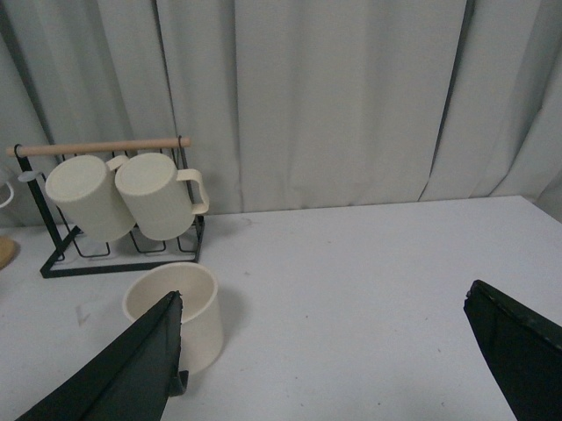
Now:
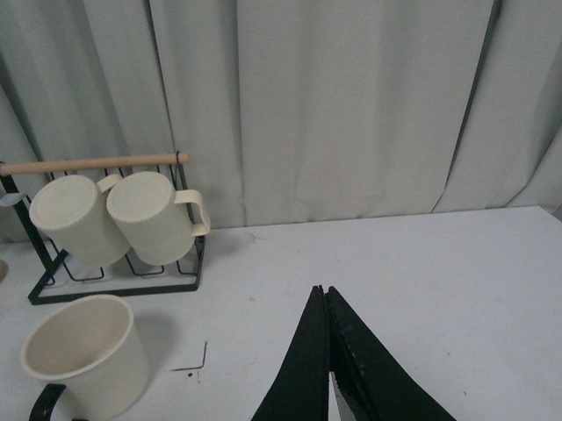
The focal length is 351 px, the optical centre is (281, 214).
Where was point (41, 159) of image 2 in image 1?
[54, 143]
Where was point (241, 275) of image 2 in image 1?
[237, 254]
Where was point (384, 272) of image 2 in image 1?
[370, 251]
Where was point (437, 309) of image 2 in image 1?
[418, 282]
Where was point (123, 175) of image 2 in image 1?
[129, 157]
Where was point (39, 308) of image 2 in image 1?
[49, 281]
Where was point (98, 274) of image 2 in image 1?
[105, 252]
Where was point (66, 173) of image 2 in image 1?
[76, 155]
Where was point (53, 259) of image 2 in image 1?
[63, 238]
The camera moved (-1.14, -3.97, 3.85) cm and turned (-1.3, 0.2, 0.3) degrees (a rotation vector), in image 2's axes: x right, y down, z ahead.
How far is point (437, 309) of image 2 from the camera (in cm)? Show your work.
In image 1: (418, 282)
Lens distortion: small
Corrected for the turn = (418, 282) rotated by (1.3, -0.2, -0.3) degrees = (416, 273)
Disparity in y = 273 − 309 = -36 px
Pixels from centre = 273 − 214 = 59 px
Depth = (focal length × move down − pixels from centre × move ahead) / disparity = (351 × (-3.97) − 59 × 3.85) / (-36) = (-1393.47 − 227.15) / (-36) = -1620.62 / (-36) = 45.0 cm
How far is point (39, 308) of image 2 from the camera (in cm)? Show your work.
In image 1: (49, 281)
Lens distortion: small
Corrected for the turn = (49, 281) rotated by (1.3, -0.2, -0.3) degrees = (49, 274)
Disparity in y = 274 − 308 = -34 px
Pixels from centre = 274 − 214 = 60 px
Depth = (focal length × move down − pixels from centre × move ahead) / disparity = (351 × (-3.97) − 60 × 3.85) / (-34) = (-1393.47 − 231) / (-34) = -1624.47 / (-34) = 47.8 cm
